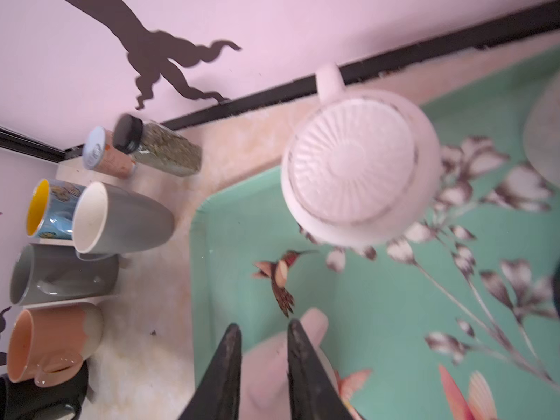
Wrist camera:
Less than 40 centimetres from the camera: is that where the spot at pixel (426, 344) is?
Yes
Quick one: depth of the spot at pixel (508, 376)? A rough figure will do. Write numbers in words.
Sixteen centimetres
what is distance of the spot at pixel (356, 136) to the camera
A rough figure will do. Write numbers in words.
Fourteen centimetres
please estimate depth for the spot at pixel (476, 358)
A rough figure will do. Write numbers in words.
Seventeen centimetres
